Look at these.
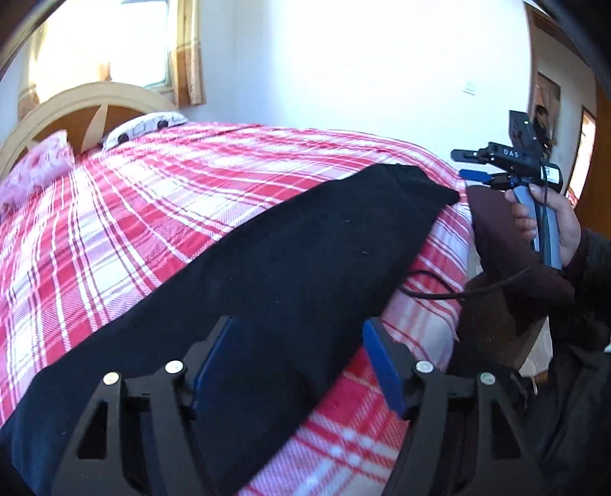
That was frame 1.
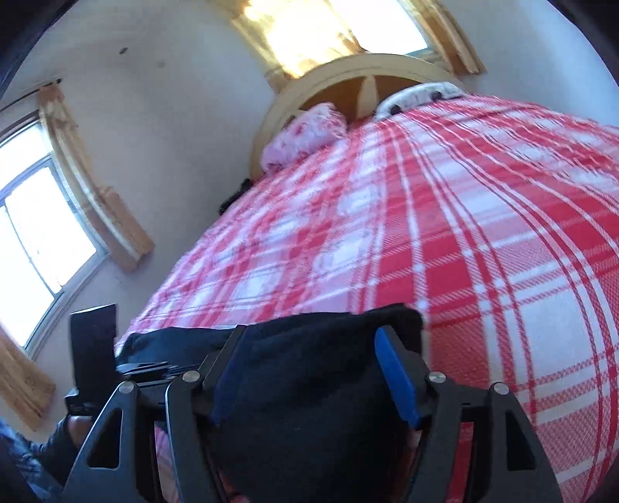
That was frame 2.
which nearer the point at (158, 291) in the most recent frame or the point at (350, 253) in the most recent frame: The point at (350, 253) in the most recent frame
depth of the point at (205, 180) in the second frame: 210 cm
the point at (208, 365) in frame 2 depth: 8 cm
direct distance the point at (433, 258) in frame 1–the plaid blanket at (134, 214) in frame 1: 43 cm
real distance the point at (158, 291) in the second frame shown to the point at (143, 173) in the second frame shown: 145 cm
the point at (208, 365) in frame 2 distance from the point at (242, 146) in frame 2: 213 cm
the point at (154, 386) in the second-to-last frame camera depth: 6 cm
